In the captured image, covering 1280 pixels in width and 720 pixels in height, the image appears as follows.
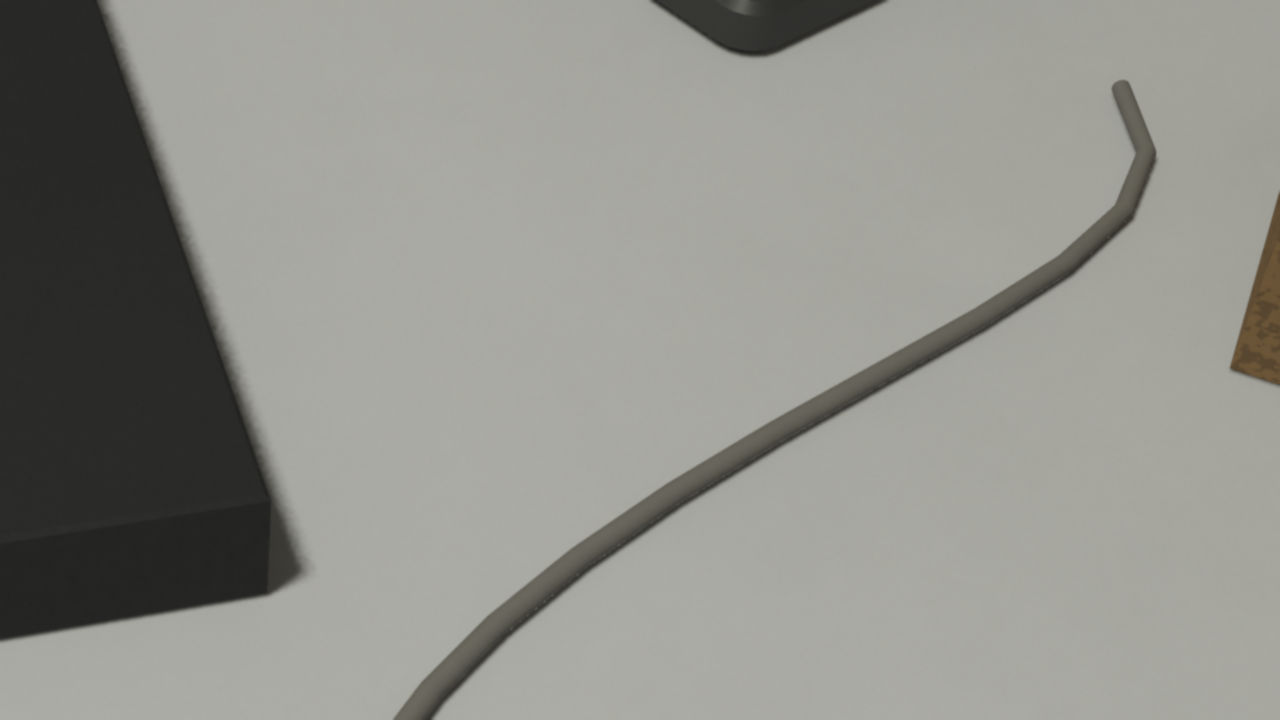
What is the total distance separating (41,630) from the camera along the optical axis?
0.355 metres

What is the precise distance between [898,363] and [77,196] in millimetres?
136

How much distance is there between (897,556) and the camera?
1.278ft

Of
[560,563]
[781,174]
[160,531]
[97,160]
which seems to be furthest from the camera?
[781,174]

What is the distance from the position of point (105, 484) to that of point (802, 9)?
0.633ft

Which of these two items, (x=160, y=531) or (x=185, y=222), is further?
(x=185, y=222)

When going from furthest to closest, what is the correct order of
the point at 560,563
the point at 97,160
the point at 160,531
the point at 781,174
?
the point at 781,174 → the point at 97,160 → the point at 560,563 → the point at 160,531

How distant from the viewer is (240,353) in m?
0.405

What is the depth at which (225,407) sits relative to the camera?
0.366m

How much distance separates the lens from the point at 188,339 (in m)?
0.376

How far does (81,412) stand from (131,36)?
127 mm

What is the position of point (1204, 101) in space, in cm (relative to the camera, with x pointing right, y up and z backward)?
(11.1, 5.1, -49.7)

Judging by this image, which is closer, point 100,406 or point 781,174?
point 100,406

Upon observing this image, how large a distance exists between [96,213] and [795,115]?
142mm

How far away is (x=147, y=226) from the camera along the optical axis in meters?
0.394

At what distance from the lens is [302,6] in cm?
48.1

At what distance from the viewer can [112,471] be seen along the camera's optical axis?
0.353 meters

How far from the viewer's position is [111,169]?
15.89 inches

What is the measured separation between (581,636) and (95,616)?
2.75 inches

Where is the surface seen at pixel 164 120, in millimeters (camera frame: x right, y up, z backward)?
(-85, 43, -449)

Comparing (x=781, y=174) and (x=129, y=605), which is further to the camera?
(x=781, y=174)

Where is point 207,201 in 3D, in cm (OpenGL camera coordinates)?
(-7.5, 2.7, -43.3)

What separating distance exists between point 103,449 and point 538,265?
0.100 metres
